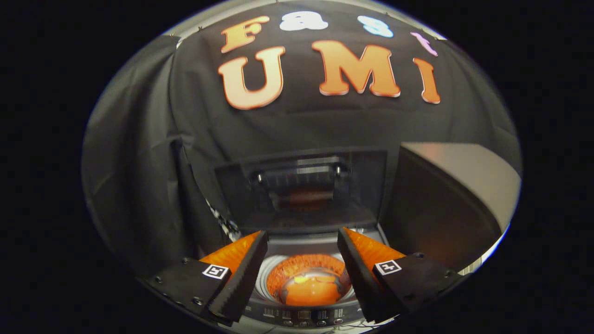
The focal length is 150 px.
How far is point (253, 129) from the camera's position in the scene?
62.3cm

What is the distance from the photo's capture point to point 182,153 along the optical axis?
57.3 centimetres

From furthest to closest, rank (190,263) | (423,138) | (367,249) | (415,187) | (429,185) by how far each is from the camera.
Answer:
(423,138)
(415,187)
(429,185)
(367,249)
(190,263)

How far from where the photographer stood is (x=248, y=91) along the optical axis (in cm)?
52.8

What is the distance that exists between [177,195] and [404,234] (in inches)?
35.63

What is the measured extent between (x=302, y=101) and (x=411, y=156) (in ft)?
1.487

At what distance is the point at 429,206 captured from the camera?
0.193 meters

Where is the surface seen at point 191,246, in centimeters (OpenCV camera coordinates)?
(-65.3, 50.4, 62.9)

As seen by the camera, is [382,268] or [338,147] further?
[338,147]

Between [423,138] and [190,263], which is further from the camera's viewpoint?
[423,138]

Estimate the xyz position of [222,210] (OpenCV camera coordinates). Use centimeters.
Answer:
(-47.0, 26.0, 80.7)

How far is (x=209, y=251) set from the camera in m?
0.795

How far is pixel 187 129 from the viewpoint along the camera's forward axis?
1.872 feet

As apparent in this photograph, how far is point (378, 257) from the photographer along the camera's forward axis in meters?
0.085

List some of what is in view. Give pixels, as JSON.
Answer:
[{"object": "washing machine", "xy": [304, 315]}]

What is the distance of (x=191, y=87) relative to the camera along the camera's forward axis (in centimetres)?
51.3

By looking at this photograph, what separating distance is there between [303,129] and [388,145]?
0.382 metres

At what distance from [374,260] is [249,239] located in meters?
0.111
